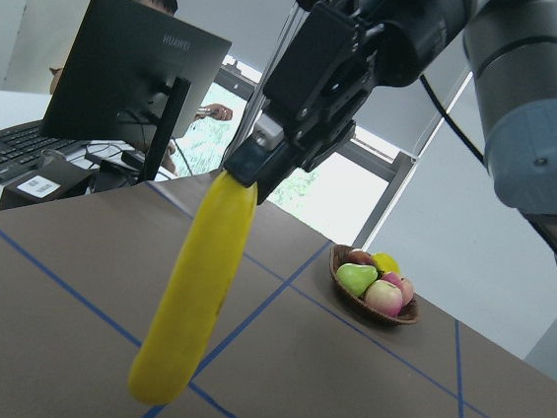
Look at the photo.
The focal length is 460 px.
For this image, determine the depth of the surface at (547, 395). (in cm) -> Roughly 97.3 cm.
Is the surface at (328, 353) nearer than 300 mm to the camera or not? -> Nope.
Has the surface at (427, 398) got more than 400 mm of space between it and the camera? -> Yep.
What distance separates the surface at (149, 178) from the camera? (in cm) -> Roughly 101.4 cm.
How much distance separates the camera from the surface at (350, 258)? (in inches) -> Roughly 40.8 in.
